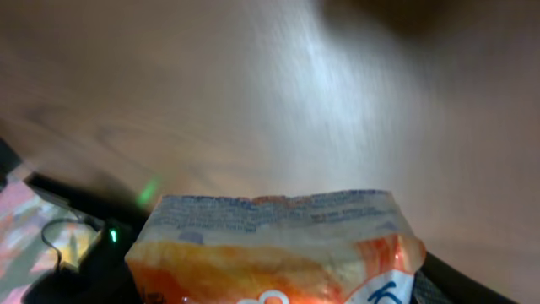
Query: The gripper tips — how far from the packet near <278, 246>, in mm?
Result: 37 mm.
